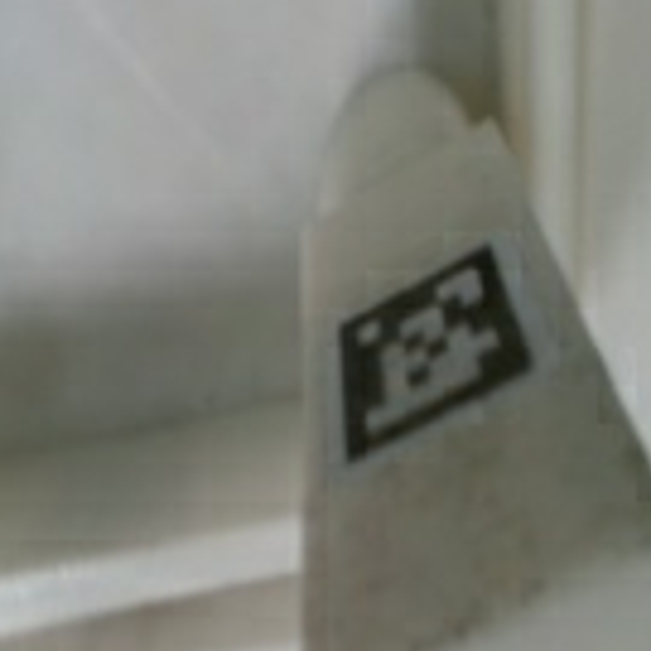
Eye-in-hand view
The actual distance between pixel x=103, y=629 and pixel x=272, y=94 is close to 63 mm.
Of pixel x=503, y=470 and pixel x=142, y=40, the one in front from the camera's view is pixel x=503, y=470.
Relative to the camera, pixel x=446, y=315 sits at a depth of 92 mm.
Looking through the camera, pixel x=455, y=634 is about 63 mm away.
